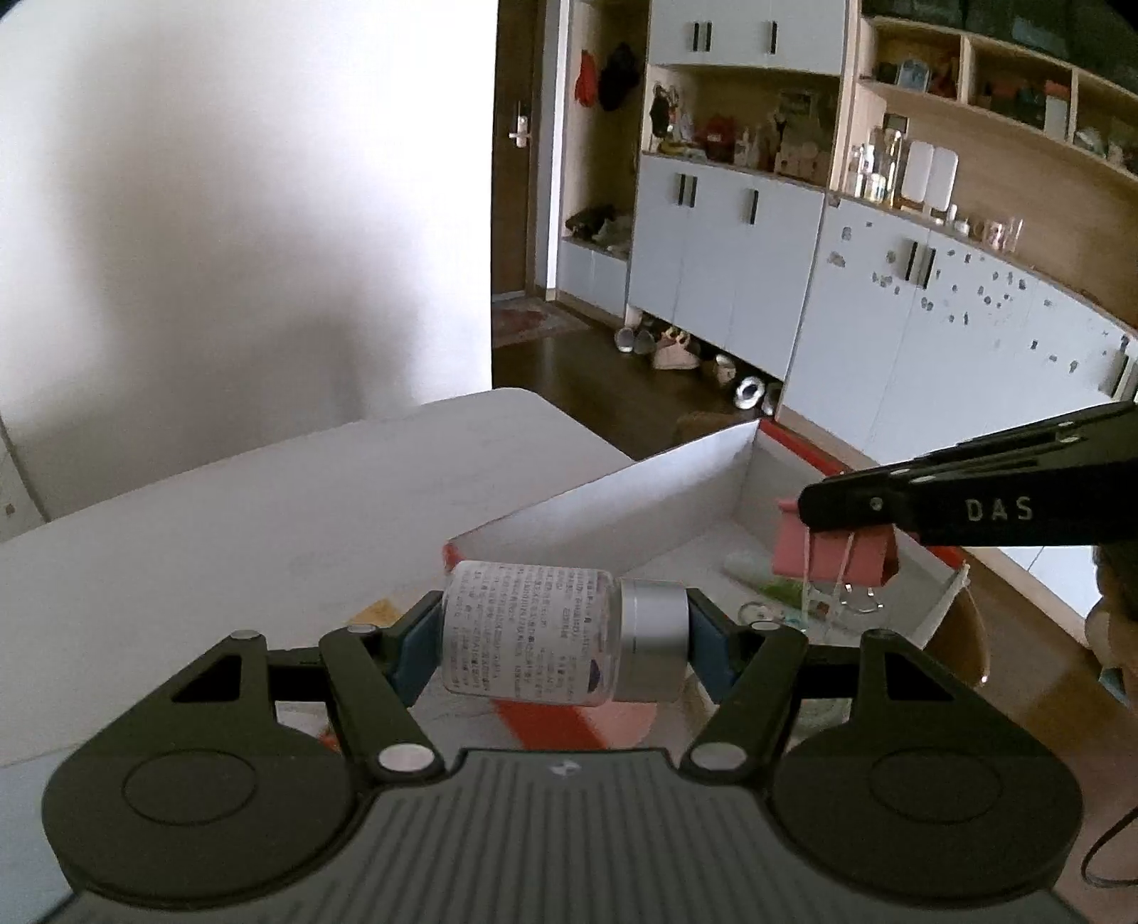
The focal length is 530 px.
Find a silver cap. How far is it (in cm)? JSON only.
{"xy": [653, 641], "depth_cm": 11.3}
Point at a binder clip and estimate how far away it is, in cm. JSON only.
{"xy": [833, 553], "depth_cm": 19.3}
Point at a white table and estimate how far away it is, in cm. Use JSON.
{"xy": [250, 512], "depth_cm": 41.1}
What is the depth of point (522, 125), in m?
2.29
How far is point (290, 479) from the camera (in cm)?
45.2
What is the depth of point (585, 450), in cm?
52.8
